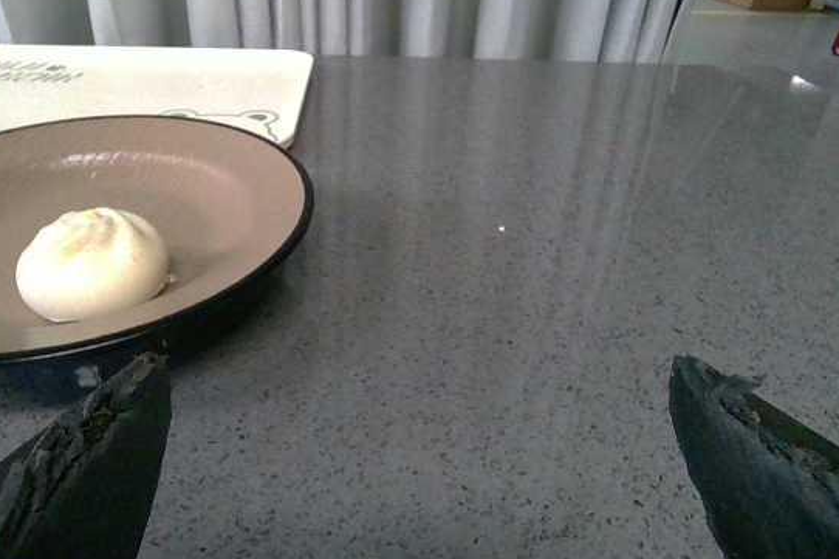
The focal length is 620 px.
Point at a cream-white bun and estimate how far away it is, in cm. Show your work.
Pixel: (96, 262)
Edge pixels: (16, 278), (164, 247)
Apparent size = √((164 - 16)² + (278 - 247)²) = 151 px
Physical size ≈ 5.9 cm
Distance from the camera = focal length · physical size / apparent size = 620 · 5.9 / 151 = 24.2 cm
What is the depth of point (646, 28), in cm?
70.4
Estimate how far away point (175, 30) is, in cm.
74.1
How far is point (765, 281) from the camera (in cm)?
32.9
